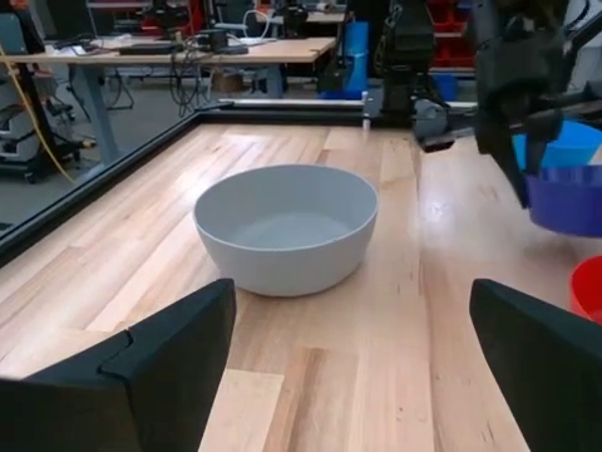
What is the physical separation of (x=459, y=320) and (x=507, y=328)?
233mm

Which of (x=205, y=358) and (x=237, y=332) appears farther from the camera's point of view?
(x=237, y=332)

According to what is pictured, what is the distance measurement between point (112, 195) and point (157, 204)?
2.75 inches

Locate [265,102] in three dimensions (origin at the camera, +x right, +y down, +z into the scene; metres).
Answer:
(-0.072, -0.252, 0.835)

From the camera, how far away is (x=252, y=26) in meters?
2.647

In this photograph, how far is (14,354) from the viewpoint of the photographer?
294 mm

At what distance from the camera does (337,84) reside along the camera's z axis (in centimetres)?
231.2

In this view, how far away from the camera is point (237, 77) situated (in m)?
3.184

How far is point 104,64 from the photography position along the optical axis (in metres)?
2.072

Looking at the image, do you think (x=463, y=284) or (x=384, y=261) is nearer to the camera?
(x=463, y=284)

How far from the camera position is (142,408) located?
6.2 centimetres

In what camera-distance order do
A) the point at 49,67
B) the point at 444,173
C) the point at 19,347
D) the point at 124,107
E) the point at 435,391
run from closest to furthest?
the point at 435,391
the point at 19,347
the point at 444,173
the point at 49,67
the point at 124,107

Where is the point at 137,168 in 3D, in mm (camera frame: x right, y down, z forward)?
(-231, -81, 583)

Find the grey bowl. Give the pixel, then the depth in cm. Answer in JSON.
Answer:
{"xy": [286, 226], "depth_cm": 42.4}

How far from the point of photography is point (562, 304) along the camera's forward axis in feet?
1.023

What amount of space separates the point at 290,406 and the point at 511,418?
13.2 cm

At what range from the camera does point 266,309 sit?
324 millimetres

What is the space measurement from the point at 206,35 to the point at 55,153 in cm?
125.2
